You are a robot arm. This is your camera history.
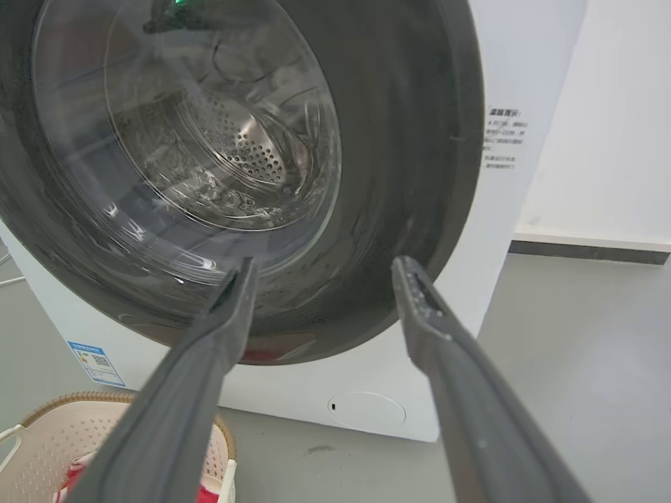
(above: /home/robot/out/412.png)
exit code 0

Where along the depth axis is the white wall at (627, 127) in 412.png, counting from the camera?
738 mm
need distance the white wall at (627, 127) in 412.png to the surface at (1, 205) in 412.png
1086 mm
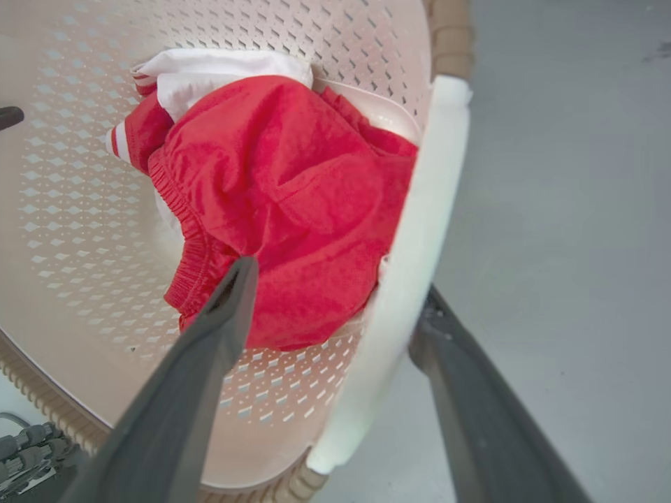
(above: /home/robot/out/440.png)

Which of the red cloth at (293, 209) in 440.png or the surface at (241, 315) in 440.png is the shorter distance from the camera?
The surface at (241, 315) in 440.png
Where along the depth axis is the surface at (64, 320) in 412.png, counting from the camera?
502 mm
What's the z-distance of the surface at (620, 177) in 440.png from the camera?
210 mm
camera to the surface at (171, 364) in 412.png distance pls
71 mm
